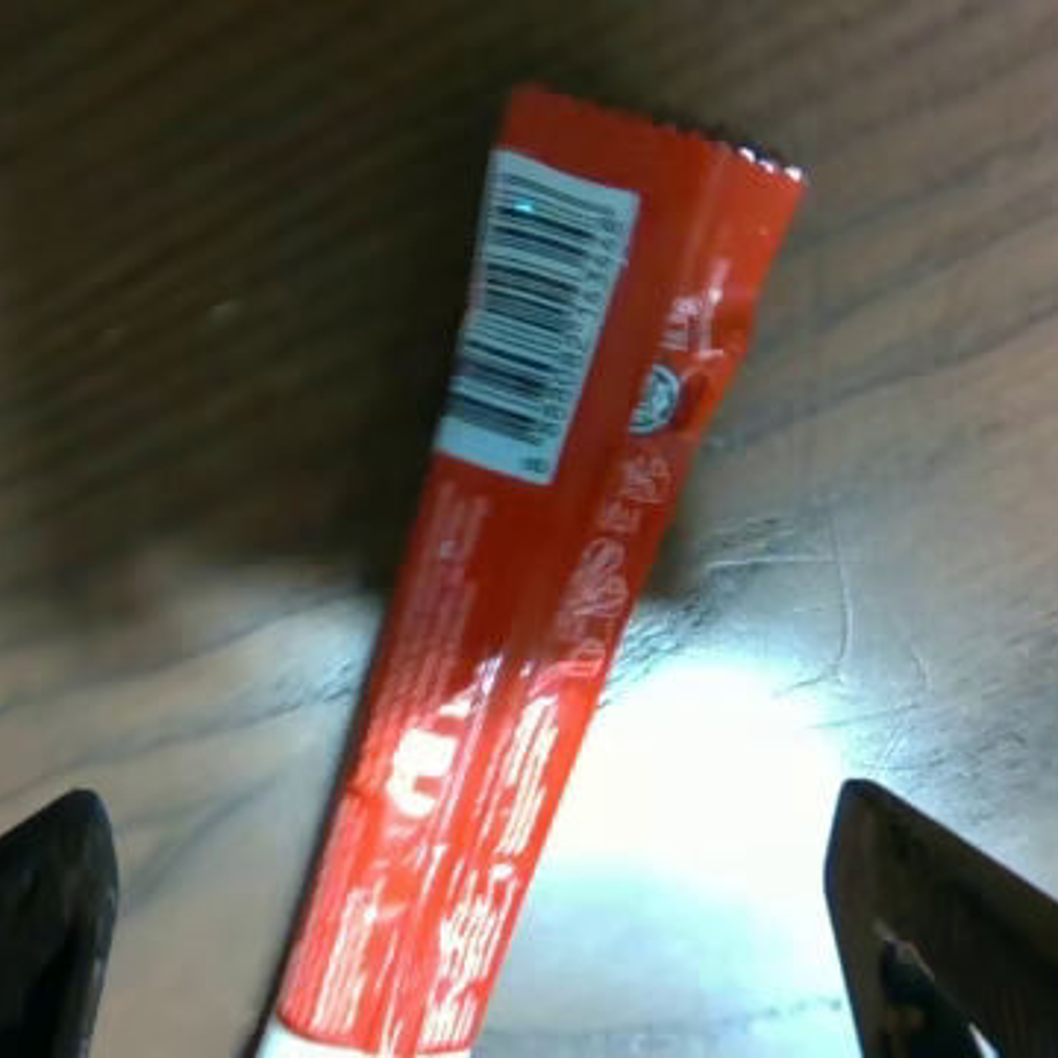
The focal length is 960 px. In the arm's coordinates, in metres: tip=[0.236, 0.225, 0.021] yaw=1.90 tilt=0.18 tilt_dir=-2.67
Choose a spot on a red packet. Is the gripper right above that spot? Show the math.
Red packet: at (636, 210)
Where the gripper would land: (460, 755)
Error right in the image: about 0.018 m
Error up in the image: about 0.065 m
Image right, in the arm's axes = (cos(yaw), sin(yaw)) = (cos(1.90), sin(1.90)) = (-0.323, 0.946)
Image up, in the arm's axes = (-sin(yaw), cos(yaw)) = (-0.946, -0.323)
Move = error right * image right + error up * image up = 0.018 * (-0.323, 0.946) + 0.065 * (-0.946, -0.323) = (-0.067, -0.004) m
Target = tip + move = (0.236, 0.225) + (-0.067, -0.004) = (0.169, 0.221) m
Distance to move = sqrt((-0.067)^2 + (-0.004)^2) = 0.067 m
Lined up (within 0.02 m)? 0.067 >= 0.02, so no
